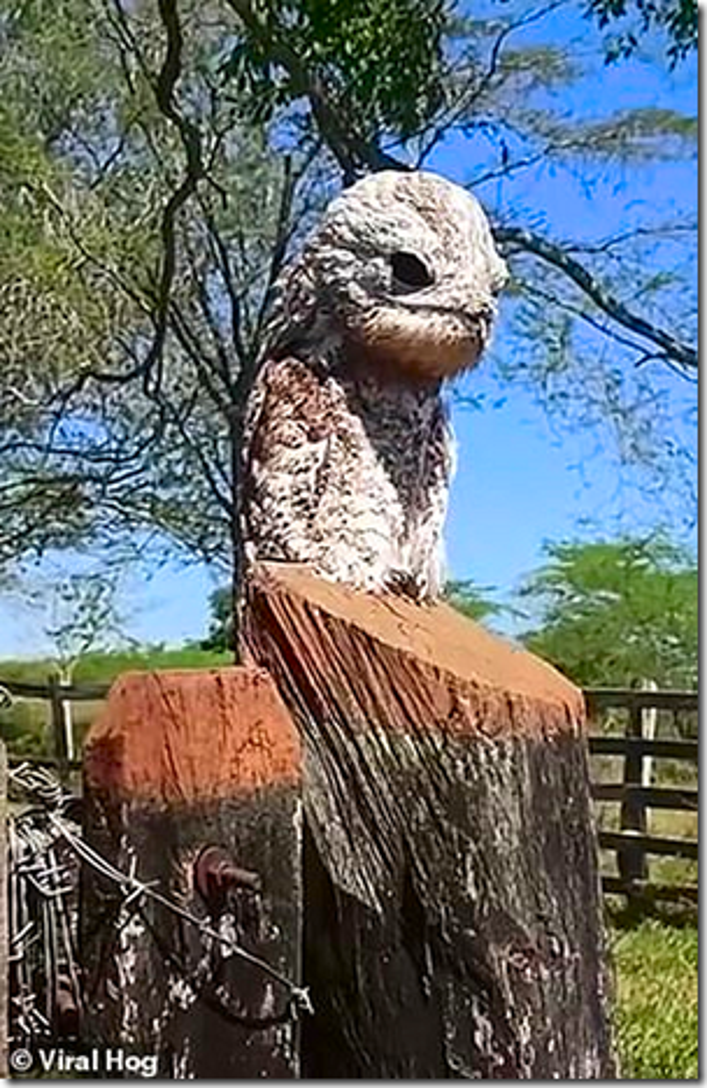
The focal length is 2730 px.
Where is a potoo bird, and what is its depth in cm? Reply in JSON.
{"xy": [368, 382], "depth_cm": 194.0}
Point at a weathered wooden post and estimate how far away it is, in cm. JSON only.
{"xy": [438, 840], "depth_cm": 174.1}
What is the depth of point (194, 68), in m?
2.63
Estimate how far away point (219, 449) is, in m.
2.61
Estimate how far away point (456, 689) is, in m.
1.75
